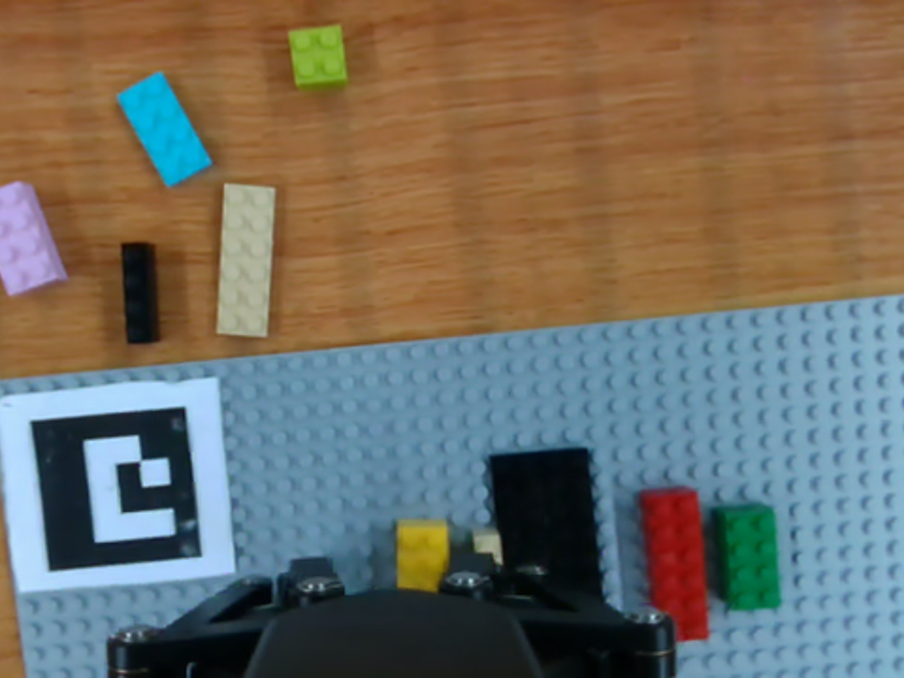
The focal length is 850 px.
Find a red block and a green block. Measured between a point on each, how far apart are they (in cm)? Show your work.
Red block: at (673, 526), depth ~ 27.3 cm
Green block: at (742, 524), depth ~ 27.3 cm
Offset in the image plane ~ 2.2 cm
Depth offset = 27.3 - 27.3 = 0.0 cm
Distance = sqrt(offset in the image plane**2 + depth offset**2) = sqrt(2.2**2 + 0.0**2) = 2.2 cm
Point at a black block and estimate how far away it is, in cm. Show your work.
Location: (140, 294)
Edge pixels: (137, 243), (143, 342)
Size in the image = sqrt((143 - 137)**2 + (342 - 243)**2) = 99 px
Actual size ~ 3.1 cm
Distance from the camera = focal length * actual size / size in the image = 850 * 3.1 / 99 = 26.6 cm
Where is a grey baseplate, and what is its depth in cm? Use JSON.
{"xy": [773, 405], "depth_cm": 28.1}
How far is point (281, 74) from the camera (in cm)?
27.3
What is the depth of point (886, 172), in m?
0.277
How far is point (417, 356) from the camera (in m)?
0.278
